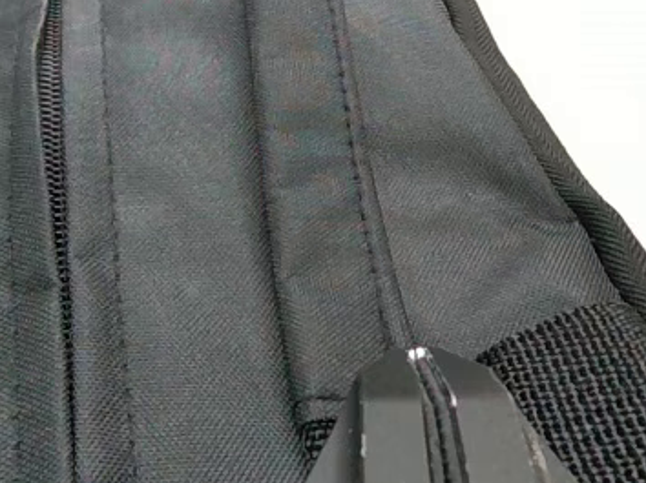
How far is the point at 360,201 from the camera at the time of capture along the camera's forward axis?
4.58 inches

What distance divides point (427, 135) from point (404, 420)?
69 mm

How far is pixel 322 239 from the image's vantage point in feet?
0.37

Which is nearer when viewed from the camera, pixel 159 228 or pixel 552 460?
pixel 552 460

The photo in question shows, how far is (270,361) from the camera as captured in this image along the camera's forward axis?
0.10 meters

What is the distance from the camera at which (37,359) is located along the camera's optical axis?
103 mm

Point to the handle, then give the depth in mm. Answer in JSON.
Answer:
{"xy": [424, 365], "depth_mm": 86}

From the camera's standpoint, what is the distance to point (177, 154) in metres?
0.13

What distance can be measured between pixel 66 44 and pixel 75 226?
0.152 ft

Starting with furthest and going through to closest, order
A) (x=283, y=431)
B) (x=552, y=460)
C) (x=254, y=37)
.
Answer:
(x=254, y=37), (x=283, y=431), (x=552, y=460)

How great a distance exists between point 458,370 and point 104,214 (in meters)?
0.06

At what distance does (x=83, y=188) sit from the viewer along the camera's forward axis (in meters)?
0.12

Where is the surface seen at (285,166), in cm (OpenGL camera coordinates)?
(-0.6, 1.2, -12.0)

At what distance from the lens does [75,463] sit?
0.09 m

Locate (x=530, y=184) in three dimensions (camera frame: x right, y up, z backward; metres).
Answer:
(0.036, 0.010, -0.125)

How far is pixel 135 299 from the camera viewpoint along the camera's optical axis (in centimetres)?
10.8

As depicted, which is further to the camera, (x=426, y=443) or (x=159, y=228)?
(x=159, y=228)

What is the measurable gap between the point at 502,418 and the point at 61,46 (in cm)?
11.3
